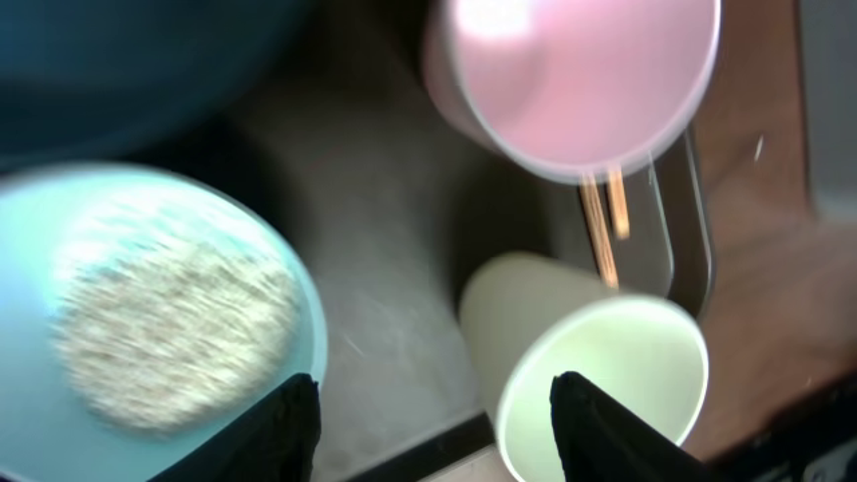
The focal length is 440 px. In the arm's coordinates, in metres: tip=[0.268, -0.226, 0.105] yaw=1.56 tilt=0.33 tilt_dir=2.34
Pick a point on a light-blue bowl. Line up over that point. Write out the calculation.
Light-blue bowl: at (63, 446)
Spot straight below the gripper: (372, 262)
Error right in the picture ≈ -0.115 m
Error up in the picture ≈ -0.054 m
Picture right, in the arm's axes = (cos(yaw), sin(yaw)) = (cos(1.56), sin(1.56)) = (0.011, 1.000)
Picture up, in the arm's axes = (-sin(yaw), cos(yaw)) = (-1.000, 0.011)
Move = error right * picture right + error up * picture up = -0.115 * (0.011, 1.000) + (-0.054) * (-1.000, 0.011) = (0.053, -0.116) m
New position = tip + move = (0.268, -0.226) + (0.053, -0.116) = (0.321, -0.342) m
Length of the move = sqrt(0.053^2 + (-0.116)^2) = 0.128 m
Already lined up (within 0.02 m)? 0.128 >= 0.02, so no
